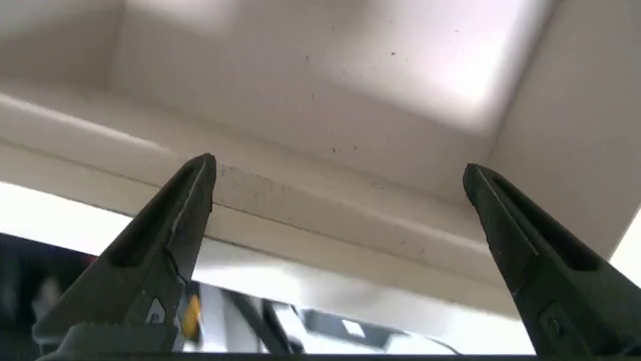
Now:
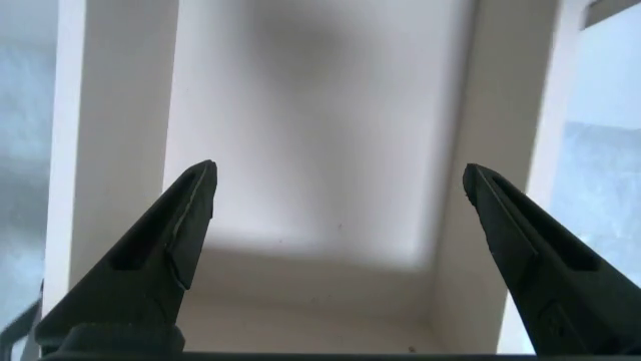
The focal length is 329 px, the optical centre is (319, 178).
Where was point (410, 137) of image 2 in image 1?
[450, 98]
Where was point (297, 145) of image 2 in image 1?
[306, 73]
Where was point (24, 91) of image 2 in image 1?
out of view
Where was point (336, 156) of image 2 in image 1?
[353, 100]
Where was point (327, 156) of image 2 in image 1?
[341, 97]
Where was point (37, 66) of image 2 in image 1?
out of view
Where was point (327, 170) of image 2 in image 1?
[336, 116]
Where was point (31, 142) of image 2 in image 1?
out of view
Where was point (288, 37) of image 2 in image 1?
out of view
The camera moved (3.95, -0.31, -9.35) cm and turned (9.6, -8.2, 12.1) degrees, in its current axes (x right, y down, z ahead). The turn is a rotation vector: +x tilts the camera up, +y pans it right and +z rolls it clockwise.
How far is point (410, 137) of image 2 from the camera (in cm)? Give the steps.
Match in image 1: (450, 98)
Lens distortion: small
Without the rotation = (450, 98) rotated by (-9.6, 8.2, -12.1) degrees = (487, 120)
Disparity in x = 487 - 410 = 77 px
Pixels from centre = 487 - 319 = 168 px
Depth = (focal length * move right - pixels from centre * move ahead) / disparity = (329 * 3.95 - 168 * (-9.35)) / 77 = (1299.55 - (-1570.8)) / 77 = 2870.35 / 77 = 37.3 cm
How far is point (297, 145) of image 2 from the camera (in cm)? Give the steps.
Match in image 1: (306, 73)
Lens distortion: small
Without the rotation = (306, 73) rotated by (-9.6, 8.2, -12.1) degrees = (337, 131)
Disparity in x = 337 - 297 = 40 px
Pixels from centre = 337 - 319 = 18 px
Depth = (focal length * move right - pixels from centre * move ahead) / disparity = (329 * 3.95 - 18 * (-9.35)) / 40 = (1299.55 - (-168.3)) / 40 = 1467.85 / 40 = 36.7 cm
